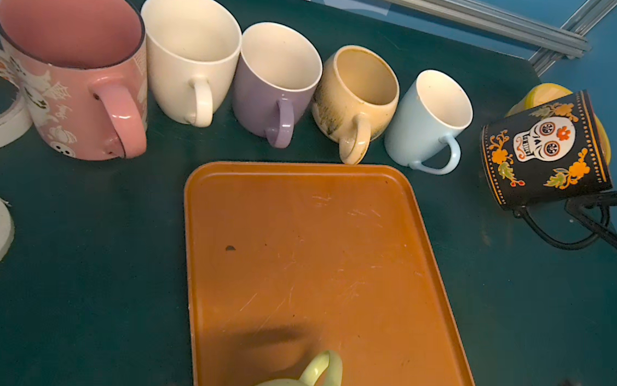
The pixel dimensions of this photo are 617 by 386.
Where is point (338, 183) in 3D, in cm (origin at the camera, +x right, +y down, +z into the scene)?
(3.8, -1.0, 43.5)

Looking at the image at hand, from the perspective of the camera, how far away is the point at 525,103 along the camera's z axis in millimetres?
533

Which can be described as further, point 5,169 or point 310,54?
point 310,54

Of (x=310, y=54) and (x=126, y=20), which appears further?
(x=310, y=54)

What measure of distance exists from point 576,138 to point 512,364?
0.26m

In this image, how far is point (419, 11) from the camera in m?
0.60

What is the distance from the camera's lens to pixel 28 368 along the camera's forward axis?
292 millimetres

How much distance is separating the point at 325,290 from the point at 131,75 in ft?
0.79

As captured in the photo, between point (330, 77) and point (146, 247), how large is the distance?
0.765 ft

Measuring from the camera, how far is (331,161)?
44.7cm

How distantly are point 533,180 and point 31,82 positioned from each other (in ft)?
1.43

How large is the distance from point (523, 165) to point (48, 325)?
0.43m

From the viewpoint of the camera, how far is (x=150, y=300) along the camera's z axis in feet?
1.08

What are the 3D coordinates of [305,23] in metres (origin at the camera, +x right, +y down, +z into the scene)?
(0.000, -0.231, 0.536)

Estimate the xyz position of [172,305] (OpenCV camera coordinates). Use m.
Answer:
(-0.109, 0.087, 0.333)

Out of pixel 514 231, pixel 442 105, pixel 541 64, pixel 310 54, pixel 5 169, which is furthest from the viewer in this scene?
pixel 541 64

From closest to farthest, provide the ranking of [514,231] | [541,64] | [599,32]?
1. [514,231]
2. [599,32]
3. [541,64]

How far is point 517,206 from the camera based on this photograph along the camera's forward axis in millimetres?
388

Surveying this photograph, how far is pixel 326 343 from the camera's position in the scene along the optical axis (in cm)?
35.5

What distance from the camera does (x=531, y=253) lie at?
49.4 centimetres

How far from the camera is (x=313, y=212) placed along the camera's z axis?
1.342ft

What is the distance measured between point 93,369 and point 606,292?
0.66 m

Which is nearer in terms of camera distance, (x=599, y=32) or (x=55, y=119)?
(x=55, y=119)
